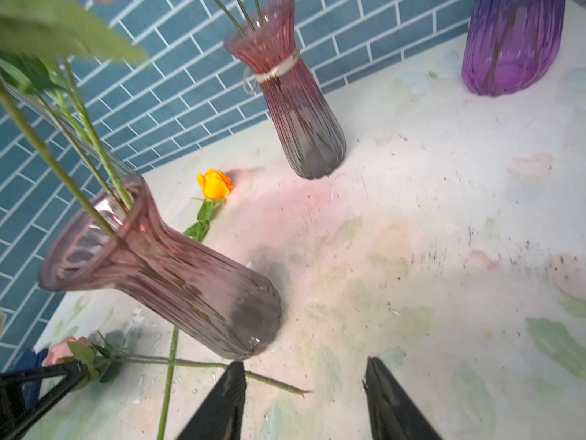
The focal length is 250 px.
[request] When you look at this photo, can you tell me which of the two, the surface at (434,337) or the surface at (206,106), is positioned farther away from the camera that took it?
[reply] The surface at (206,106), by depth.
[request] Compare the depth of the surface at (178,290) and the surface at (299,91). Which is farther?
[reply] I think the surface at (299,91).
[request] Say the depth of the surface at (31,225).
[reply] 66.0 cm.
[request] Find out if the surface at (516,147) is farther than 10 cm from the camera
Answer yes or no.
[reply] yes
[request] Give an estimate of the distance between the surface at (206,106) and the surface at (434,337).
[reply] That's roughly 70.1 cm.
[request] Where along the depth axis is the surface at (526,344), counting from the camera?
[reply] 20.2 cm from the camera.
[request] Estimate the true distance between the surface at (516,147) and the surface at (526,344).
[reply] Roughly 22.5 cm in a straight line.
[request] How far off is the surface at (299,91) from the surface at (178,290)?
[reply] Somewhere around 27.9 cm.
